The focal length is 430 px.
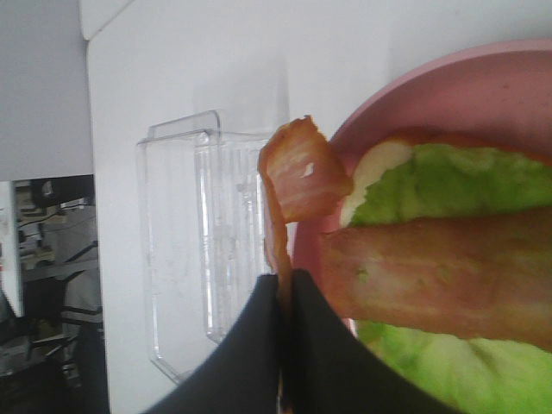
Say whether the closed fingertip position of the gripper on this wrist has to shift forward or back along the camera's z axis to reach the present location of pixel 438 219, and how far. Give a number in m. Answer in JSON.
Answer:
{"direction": "forward", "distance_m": 0.037}

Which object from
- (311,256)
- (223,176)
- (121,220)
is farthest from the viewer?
(121,220)

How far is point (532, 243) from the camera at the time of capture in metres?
0.130

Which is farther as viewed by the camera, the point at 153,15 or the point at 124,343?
the point at 124,343

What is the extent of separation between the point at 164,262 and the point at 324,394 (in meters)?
0.338

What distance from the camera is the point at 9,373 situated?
7.896 ft

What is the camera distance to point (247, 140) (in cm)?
30.0

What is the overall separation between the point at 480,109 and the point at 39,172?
61.7 cm

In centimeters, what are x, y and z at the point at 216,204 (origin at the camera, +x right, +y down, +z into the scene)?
(-4.9, 1.1, 35.7)

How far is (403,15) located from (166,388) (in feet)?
1.497

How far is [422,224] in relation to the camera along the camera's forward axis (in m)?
0.163

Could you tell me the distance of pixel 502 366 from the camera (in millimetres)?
148

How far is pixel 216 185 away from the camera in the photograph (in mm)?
353

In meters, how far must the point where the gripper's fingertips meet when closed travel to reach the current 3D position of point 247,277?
0.208

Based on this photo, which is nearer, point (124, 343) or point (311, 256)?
point (311, 256)

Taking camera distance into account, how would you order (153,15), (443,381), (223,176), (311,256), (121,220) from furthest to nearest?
1. (121,220)
2. (153,15)
3. (223,176)
4. (311,256)
5. (443,381)

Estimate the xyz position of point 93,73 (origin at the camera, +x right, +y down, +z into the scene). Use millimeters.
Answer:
(-261, -168, 622)

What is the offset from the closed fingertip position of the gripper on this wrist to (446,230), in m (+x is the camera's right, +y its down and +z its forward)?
(0.061, -0.017, 0.034)

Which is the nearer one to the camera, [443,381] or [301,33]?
[443,381]

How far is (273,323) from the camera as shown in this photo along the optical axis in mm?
92

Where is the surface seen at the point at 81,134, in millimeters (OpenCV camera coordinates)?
(-294, -85, 657)

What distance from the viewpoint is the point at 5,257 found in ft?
7.185

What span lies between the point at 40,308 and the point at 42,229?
1594mm

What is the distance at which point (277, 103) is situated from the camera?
28.3 cm

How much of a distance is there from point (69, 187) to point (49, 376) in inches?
56.96

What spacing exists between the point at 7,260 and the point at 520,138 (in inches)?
98.48

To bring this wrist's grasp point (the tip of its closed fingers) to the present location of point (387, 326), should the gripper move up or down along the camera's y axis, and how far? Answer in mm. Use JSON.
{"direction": "down", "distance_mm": 27}
